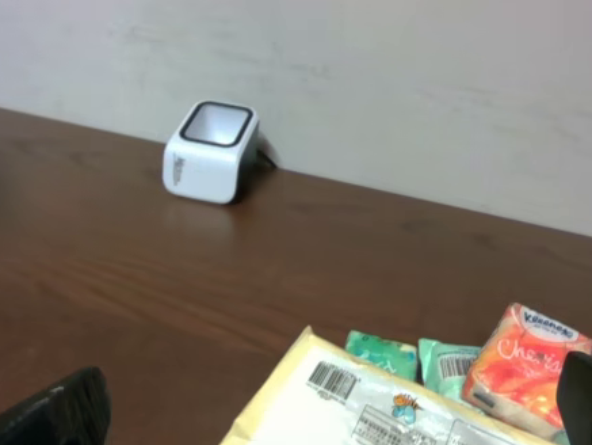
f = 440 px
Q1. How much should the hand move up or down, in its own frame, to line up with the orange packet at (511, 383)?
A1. 10.1 centimeters down

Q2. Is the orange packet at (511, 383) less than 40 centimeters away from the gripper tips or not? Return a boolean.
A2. true

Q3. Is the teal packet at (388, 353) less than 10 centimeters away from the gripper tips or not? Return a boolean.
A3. false

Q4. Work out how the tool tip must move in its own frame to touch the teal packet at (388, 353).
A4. 4.2 centimeters right; 12.3 centimeters down; 17.0 centimeters forward

